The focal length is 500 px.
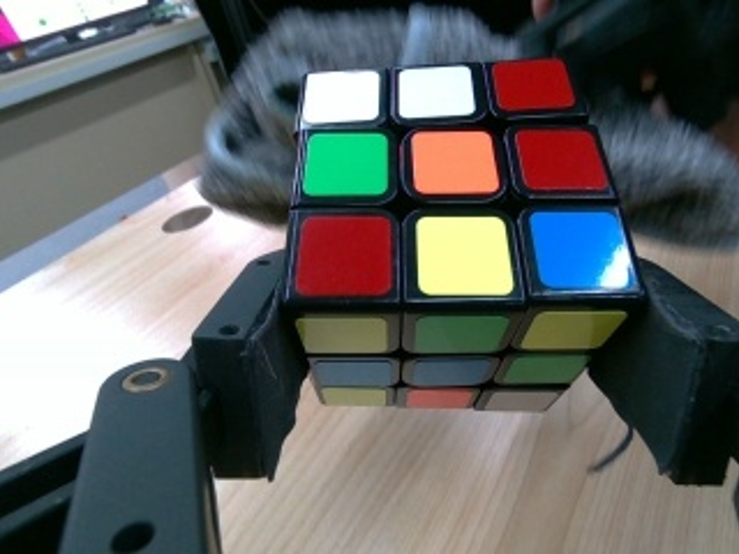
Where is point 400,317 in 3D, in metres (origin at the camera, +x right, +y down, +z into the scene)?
(0.005, 0.007, 0.082)

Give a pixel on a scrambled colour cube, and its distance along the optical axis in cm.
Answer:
[460, 218], 8.7 cm

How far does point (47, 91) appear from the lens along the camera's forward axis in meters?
1.42

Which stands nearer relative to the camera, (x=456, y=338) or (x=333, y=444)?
(x=456, y=338)

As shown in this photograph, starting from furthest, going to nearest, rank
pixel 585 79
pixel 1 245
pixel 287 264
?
pixel 1 245 → pixel 585 79 → pixel 287 264

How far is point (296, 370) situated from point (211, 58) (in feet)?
6.18

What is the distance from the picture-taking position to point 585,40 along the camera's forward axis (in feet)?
0.42

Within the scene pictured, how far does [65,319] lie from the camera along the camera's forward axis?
0.38 metres

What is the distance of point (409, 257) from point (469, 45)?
4.15 inches

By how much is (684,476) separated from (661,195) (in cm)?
10.0

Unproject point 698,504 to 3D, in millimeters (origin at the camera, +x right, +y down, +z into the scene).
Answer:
(113, 78, 165)

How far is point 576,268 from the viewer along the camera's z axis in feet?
0.27

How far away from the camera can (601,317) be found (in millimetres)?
82

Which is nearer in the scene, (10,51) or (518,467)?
(518,467)

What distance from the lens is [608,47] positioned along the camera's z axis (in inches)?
4.96

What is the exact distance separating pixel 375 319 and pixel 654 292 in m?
0.05

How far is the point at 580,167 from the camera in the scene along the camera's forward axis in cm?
9.0

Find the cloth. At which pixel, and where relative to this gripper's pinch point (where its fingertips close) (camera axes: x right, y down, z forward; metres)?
(670, 174), offset (0.071, -0.036, 0.029)

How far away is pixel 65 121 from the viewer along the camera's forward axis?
4.846 ft
